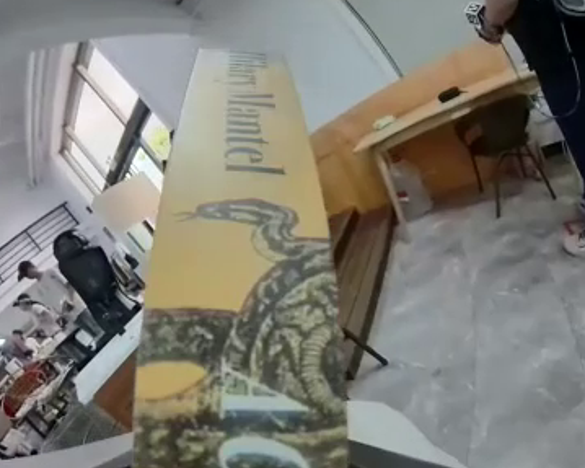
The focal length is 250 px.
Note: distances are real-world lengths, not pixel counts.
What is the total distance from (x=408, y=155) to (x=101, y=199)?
11.687 feet

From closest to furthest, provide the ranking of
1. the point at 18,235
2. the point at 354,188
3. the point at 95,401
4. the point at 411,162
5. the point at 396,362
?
the point at 95,401
the point at 396,362
the point at 411,162
the point at 354,188
the point at 18,235

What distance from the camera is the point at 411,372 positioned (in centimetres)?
94.8

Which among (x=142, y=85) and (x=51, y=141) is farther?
(x=51, y=141)

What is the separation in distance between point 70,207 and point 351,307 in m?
6.206

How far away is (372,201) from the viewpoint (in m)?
2.616

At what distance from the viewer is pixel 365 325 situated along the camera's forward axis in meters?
1.277

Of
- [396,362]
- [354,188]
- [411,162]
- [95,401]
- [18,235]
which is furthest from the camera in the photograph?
[18,235]

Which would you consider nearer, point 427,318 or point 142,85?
point 427,318

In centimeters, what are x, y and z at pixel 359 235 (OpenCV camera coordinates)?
(58.8, 0.4, 225.0)

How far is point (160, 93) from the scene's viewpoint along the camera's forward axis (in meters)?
2.823

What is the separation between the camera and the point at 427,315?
119.9 centimetres

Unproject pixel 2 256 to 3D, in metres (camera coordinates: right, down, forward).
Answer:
(-5.748, -0.006, 2.873)

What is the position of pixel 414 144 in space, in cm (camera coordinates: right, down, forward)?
(106.9, -80.2, 218.2)

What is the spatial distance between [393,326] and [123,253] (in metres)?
4.968

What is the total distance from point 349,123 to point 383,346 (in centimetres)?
195.3

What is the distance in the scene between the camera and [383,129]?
1.981 meters

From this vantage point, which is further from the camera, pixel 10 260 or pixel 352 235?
pixel 10 260

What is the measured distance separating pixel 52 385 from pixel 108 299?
744 mm

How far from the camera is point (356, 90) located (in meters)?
2.263

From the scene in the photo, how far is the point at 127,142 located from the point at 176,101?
164.4cm

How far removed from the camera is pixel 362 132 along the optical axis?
2337mm

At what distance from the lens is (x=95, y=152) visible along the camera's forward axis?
4.146m
